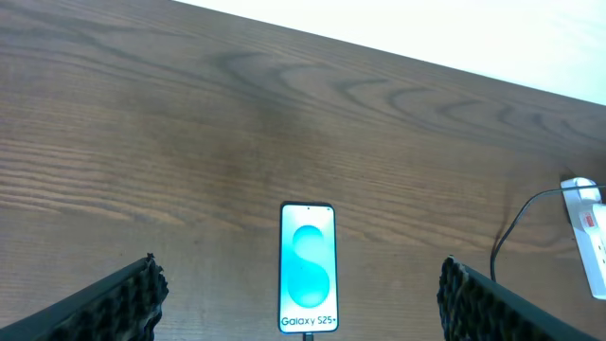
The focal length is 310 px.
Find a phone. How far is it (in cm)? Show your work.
Position in the image: (308, 294)
Endpoints: (279, 267), (336, 267)
Span in the image = 336 − 279 = 57 px
Actual span ≈ 7.5 cm
Depth = focal length × actual span ÷ span in the image = 310 × 7.5 ÷ 57 = 40.8 cm
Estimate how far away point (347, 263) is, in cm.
42.0
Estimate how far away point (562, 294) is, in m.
0.494
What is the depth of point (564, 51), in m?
0.561
